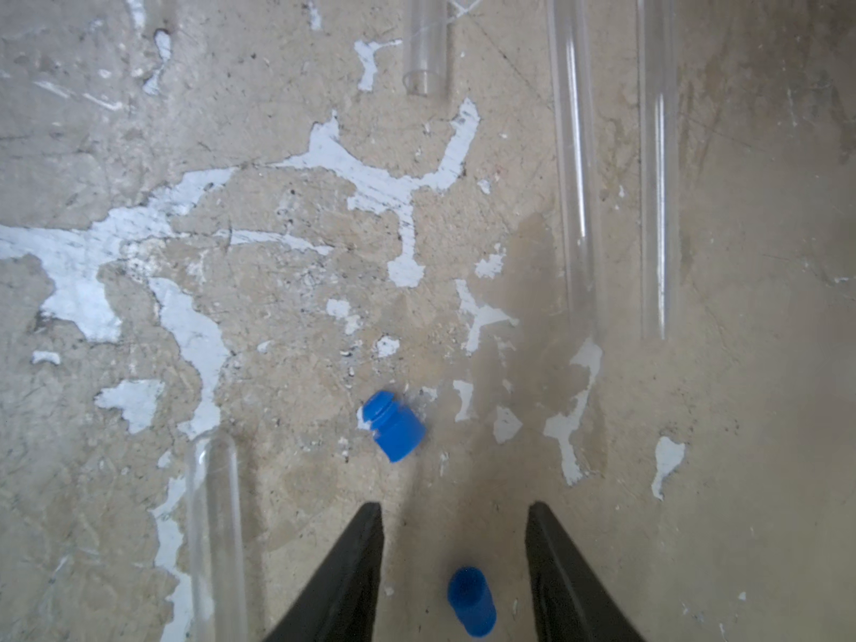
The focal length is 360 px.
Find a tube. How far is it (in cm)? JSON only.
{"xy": [214, 504], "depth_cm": 11.4}
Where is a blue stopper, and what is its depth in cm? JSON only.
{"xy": [471, 600], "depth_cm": 14.0}
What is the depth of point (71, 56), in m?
0.100
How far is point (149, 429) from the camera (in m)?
0.111
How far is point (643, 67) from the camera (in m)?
0.165
